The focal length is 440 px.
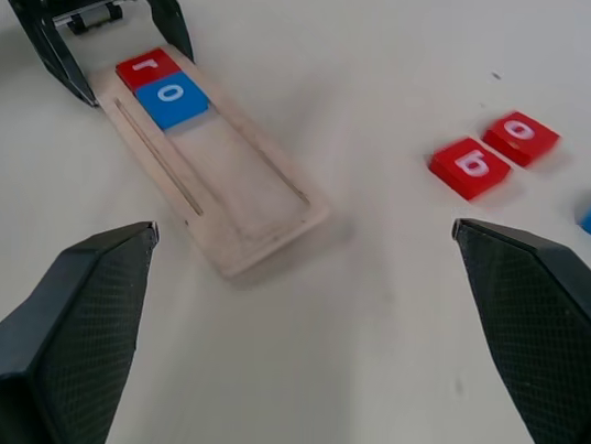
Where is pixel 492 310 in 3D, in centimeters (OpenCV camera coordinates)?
(4.0, 1.8, 8.8)

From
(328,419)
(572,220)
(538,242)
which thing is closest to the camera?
(538,242)

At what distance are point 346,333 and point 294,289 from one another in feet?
0.098

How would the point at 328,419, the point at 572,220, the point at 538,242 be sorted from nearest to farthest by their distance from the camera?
the point at 538,242
the point at 328,419
the point at 572,220

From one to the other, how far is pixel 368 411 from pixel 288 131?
16.3cm

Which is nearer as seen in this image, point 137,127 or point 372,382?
point 372,382

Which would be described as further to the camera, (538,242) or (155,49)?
(155,49)

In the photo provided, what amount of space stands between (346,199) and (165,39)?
19.4 centimetres

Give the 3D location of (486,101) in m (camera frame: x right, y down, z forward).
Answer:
(0.128, -0.080, 0.289)

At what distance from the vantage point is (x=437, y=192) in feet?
0.773

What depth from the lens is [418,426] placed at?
159mm

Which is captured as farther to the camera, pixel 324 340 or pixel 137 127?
pixel 137 127

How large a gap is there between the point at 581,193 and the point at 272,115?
18.2 centimetres

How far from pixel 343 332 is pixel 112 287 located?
12.5 cm

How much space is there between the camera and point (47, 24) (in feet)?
0.812

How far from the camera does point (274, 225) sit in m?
0.217

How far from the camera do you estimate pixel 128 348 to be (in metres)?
0.083

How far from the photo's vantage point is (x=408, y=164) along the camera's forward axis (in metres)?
0.249

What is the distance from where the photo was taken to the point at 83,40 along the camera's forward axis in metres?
0.311

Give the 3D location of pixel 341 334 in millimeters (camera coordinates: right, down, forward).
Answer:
(19, 47, 183)

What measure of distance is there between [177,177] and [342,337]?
124mm

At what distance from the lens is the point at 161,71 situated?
0.280 metres

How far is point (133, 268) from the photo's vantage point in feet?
0.289
